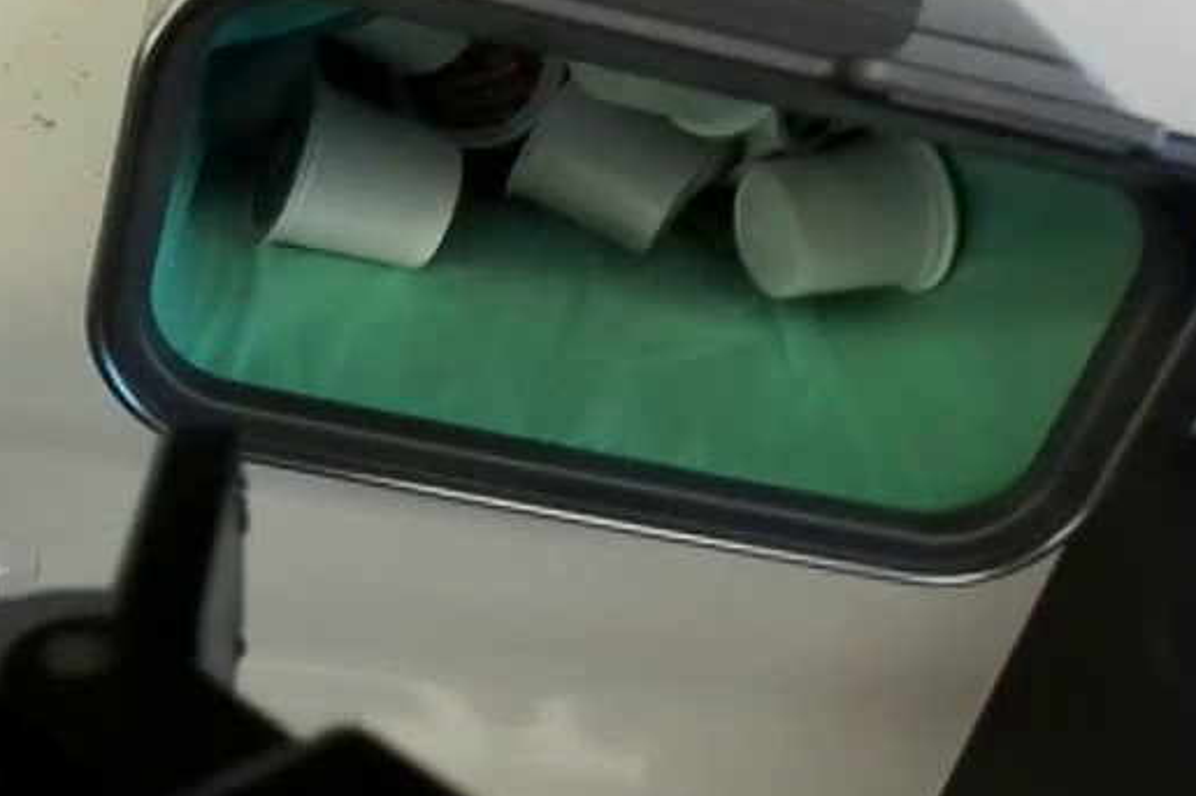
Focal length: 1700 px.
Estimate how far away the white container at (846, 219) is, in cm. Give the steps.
Real size ≈ 6.1 cm
Edge pixels: (732, 221), (957, 211)
Size in the image = √((957 - 732)² + (221 - 211)²) = 225 px
Depth = focal length · real size / size in the image = 1700 · 6.1 / 225 = 46.1 cm
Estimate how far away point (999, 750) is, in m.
0.705
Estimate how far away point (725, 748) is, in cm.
73.1
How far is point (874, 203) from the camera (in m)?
0.473
